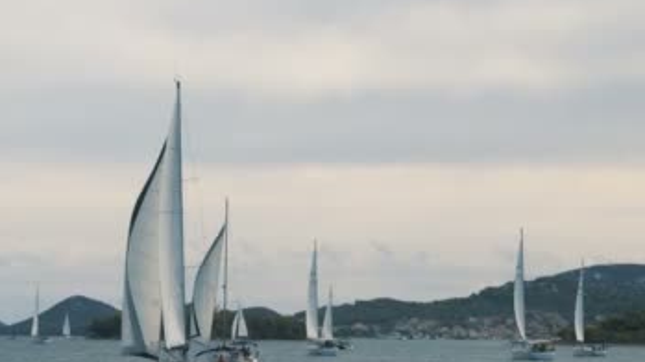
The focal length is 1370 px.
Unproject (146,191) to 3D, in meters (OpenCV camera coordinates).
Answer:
(-9.94, 0.58, 77.10)

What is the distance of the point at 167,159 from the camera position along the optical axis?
78015 mm

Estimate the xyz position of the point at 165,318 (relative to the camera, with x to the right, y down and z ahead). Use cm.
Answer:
(-911, 799, 7913)

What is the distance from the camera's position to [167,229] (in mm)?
77785

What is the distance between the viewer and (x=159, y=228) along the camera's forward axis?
255 feet

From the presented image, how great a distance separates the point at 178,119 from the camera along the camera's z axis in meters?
79.2

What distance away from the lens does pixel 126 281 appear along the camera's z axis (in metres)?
78.1

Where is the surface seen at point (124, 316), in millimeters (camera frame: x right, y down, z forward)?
(-11387, 7837, 78472)

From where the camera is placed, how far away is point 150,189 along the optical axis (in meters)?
77.3

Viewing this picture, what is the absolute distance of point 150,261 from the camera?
3079 inches

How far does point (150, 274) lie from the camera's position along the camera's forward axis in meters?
78.3

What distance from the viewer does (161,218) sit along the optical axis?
7769 cm
